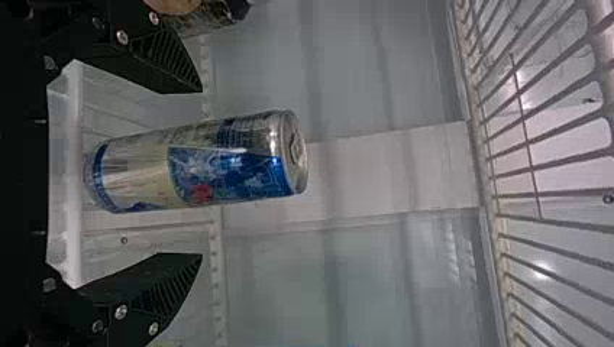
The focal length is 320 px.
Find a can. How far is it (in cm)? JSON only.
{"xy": [229, 161], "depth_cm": 17.2}
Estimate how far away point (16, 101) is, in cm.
8.0
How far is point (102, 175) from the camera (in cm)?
19.1
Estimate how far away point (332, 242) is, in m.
0.343
